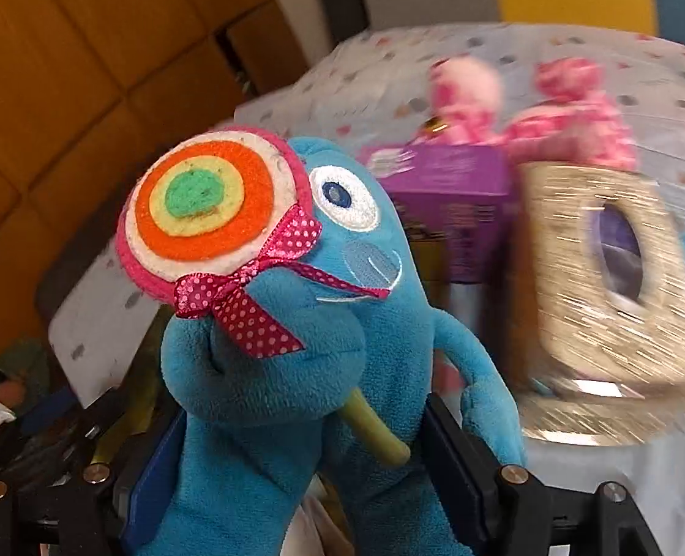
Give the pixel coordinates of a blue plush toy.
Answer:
[313,358]

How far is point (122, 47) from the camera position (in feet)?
2.504

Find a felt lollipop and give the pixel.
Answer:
[204,208]

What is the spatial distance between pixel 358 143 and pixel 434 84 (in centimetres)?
19.1

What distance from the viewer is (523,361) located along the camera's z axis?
0.170 meters

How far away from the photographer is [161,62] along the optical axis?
0.881 metres

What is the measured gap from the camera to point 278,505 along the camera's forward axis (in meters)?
0.087

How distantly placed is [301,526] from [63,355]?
48.8 cm

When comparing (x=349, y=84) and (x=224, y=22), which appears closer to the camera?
(x=349, y=84)

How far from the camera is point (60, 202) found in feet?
2.442

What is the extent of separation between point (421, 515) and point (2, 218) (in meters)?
1.006

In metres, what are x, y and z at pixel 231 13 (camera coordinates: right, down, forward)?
(-0.351, -0.920, 1.019)

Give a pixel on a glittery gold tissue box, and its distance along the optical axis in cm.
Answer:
[613, 289], 15.9 cm

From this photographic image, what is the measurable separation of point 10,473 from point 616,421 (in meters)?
0.327

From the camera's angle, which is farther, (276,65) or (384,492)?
(276,65)

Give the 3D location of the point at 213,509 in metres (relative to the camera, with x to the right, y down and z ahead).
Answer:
(-0.031, 0.058, 0.077)

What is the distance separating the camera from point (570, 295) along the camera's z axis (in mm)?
166

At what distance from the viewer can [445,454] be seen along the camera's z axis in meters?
0.084

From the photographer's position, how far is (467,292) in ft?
0.998
